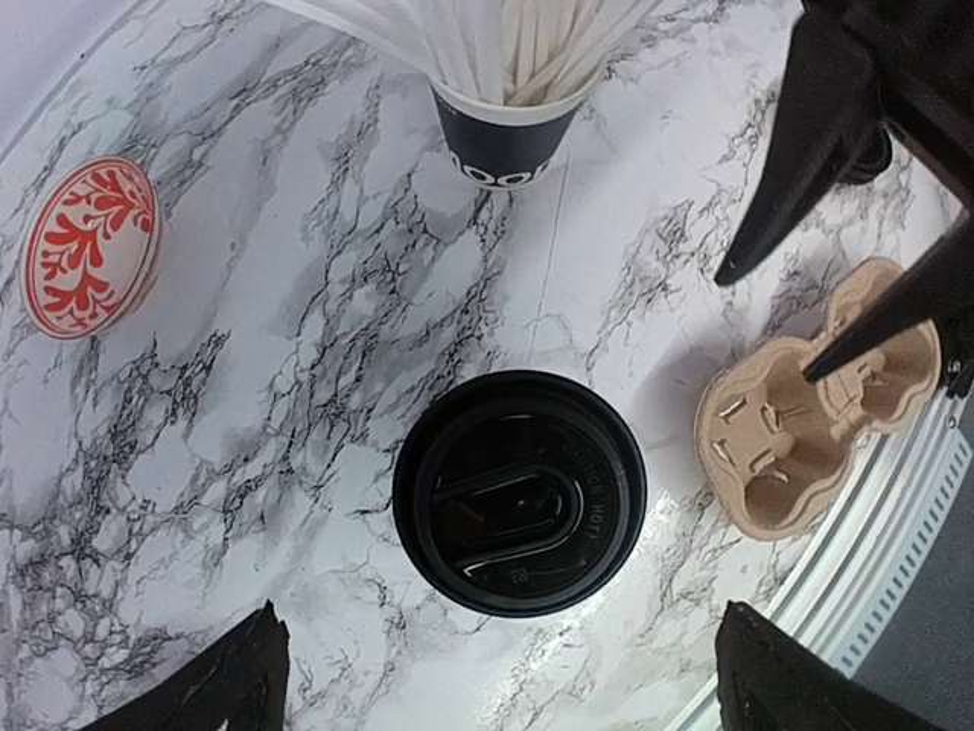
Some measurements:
Which is nearest the camera out of the round black lid at pixel (x=519, y=488) and the black paper cup at pixel (x=502, y=145)? the round black lid
How wide is the round black lid at pixel (x=519, y=488) where the fingers would close on it? 85 millimeters
